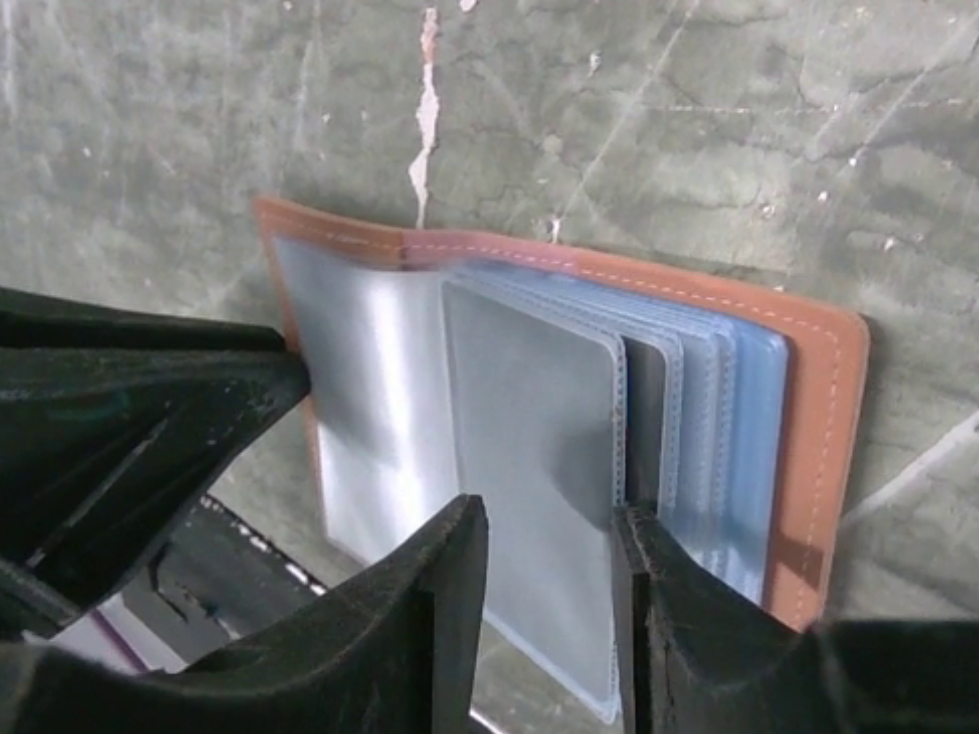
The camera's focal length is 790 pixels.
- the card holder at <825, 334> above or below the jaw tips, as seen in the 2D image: Above
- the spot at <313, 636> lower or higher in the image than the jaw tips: Lower
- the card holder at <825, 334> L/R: Right
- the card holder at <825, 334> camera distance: 130 mm
